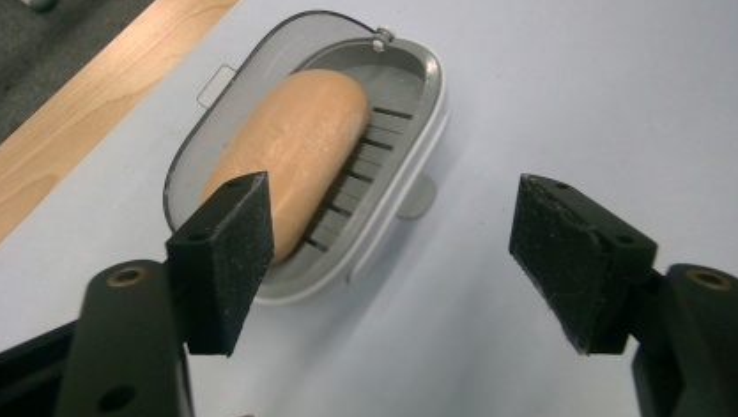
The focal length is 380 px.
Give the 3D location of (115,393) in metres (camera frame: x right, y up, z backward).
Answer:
(-0.032, -0.023, -0.048)

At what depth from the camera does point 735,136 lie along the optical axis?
21.4cm

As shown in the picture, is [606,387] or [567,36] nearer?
[606,387]

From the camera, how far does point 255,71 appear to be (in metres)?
0.21

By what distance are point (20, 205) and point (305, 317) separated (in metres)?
0.19

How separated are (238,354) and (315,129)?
114mm

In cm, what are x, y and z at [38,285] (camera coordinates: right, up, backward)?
(-16.9, -3.9, -19.3)

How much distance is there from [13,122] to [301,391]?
3.877 ft

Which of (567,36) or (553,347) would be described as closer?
(553,347)

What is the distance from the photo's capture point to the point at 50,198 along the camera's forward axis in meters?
0.20

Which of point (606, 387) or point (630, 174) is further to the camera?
point (630, 174)

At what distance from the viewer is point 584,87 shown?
219mm

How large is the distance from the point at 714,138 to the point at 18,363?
298mm

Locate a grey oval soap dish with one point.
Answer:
[395,200]

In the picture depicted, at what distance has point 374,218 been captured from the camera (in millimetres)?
143

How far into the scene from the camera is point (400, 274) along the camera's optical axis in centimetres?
19.6

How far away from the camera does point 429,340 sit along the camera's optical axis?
187mm

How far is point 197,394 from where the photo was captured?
17.9cm
